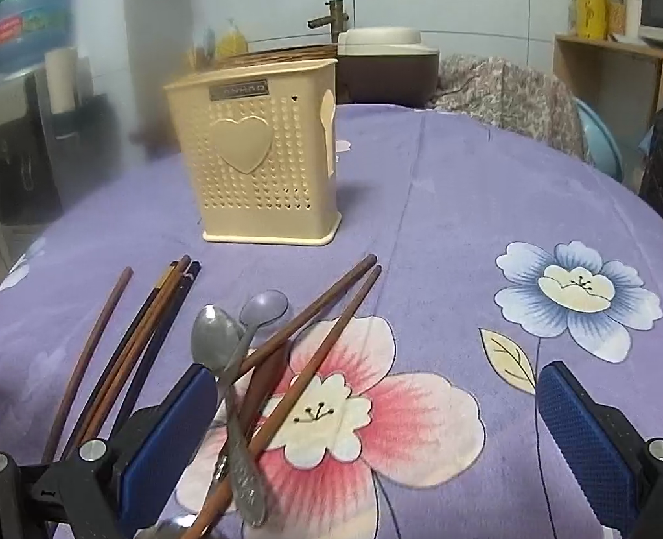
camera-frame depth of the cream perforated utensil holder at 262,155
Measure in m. ~0.314 metres
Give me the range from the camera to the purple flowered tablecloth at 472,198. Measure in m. ~0.403 metres
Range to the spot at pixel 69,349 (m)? ~0.262 metres
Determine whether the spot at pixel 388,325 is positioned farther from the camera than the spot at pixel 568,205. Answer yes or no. no
